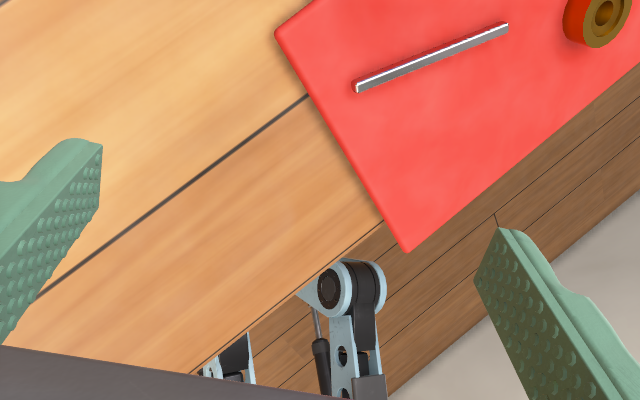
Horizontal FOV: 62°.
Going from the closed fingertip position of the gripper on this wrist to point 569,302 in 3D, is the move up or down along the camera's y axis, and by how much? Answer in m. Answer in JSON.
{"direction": "down", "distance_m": 0.019}

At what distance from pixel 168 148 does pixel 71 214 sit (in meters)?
0.184

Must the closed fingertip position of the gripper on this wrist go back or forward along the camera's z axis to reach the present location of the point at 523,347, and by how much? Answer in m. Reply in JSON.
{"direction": "back", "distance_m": 0.023}

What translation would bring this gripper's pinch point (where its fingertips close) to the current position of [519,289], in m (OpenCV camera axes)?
(0.056, 0.018, -0.016)

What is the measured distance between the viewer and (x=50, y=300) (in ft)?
1.038

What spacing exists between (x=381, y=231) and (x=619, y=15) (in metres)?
1.152

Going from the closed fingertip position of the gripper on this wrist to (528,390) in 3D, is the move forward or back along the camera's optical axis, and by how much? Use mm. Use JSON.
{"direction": "back", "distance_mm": 28}

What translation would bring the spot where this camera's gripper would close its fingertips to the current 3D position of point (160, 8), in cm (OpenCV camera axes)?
(-7.4, -10.0, 11.4)

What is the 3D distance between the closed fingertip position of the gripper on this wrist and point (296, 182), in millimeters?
206

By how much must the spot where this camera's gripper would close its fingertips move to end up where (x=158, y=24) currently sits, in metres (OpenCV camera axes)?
(-0.076, -0.093, 0.118)

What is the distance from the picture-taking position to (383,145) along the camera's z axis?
0.367m

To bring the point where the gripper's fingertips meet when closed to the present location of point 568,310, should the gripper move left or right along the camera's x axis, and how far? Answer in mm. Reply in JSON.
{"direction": "right", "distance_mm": 61}

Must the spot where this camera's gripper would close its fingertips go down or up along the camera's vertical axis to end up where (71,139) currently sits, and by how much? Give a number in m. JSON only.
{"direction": "up", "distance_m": 0.020}

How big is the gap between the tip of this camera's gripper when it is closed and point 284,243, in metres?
0.229

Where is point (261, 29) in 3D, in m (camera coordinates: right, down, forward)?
(-0.032, -0.094, 0.296)

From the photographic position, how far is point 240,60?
299 millimetres

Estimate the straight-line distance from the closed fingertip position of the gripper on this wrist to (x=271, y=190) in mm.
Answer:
201

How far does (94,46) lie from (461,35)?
0.736 ft

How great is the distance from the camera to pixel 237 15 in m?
0.286

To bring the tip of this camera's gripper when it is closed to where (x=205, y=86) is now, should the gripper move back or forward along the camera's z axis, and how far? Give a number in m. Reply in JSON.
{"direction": "forward", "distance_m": 0.144}
